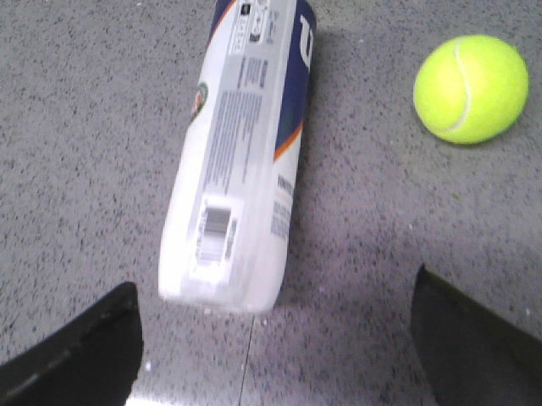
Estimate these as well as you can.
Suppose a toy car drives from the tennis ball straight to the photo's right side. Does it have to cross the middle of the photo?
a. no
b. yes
a. no
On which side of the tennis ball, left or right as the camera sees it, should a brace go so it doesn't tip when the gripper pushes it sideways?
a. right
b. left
a. right
